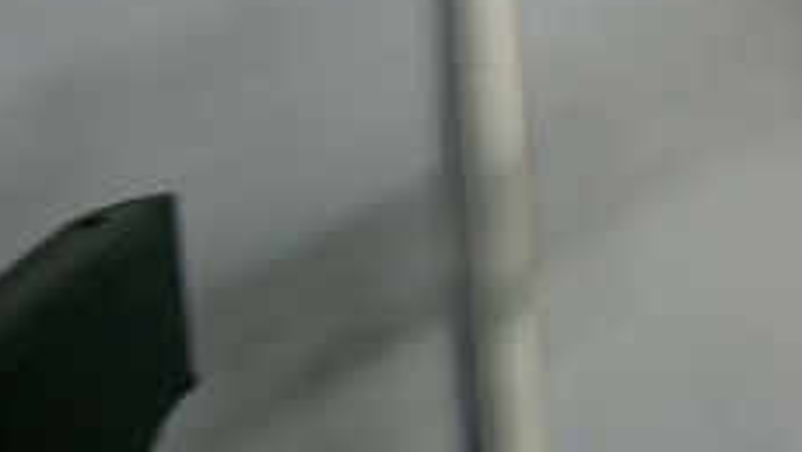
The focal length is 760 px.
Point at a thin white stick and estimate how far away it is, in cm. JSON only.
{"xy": [495, 271], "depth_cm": 15.0}
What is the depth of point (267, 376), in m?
0.146
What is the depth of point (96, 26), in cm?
14.4
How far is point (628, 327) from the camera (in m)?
0.163
